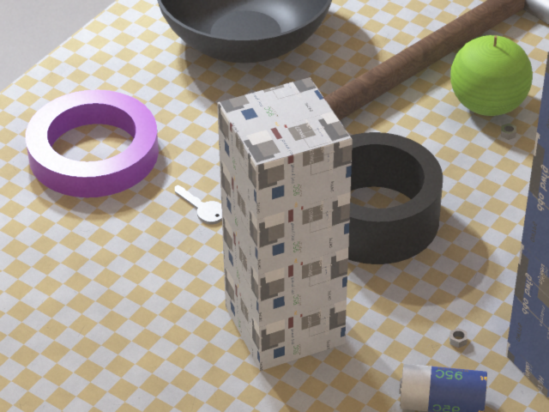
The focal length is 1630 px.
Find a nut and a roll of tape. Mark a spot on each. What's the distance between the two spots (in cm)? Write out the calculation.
Nut: at (507, 129), depth ≈ 141.7 cm
Roll of tape: at (93, 172), depth ≈ 134.9 cm
Gap in the image plane ≈ 35.4 cm
Depth gap = 141.7 - 134.9 = 6.8 cm
Distance = √(gap in the image plane² + depth gap²) = √(35.4² + 6.8²) = 36.0 cm
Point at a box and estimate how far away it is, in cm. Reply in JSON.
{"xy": [285, 221], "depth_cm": 112.6}
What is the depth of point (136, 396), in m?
1.208
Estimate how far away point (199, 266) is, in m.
1.304
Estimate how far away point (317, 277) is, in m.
1.179
